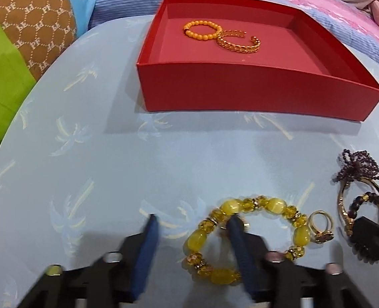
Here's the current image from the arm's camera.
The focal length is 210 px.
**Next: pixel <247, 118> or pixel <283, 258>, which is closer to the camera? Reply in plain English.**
Pixel <283, 258> is nearer the lens.

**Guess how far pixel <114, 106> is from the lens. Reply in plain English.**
177 millimeters.

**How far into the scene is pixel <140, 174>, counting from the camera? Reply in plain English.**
Around 141 millimeters.

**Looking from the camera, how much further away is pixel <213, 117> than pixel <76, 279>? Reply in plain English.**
Pixel <213, 117> sits 107 millimeters further back.

